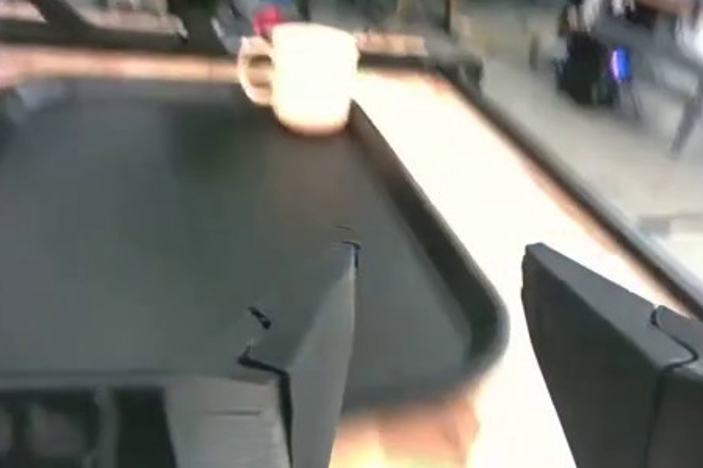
how far forward must the claw go to be level with the tray at x=127, y=210
No need to be exact. About 25 centimetres
Which side of the fingers is the tray at x=127, y=210 on, and how far over? No need to be exact. Left: 22 centimetres
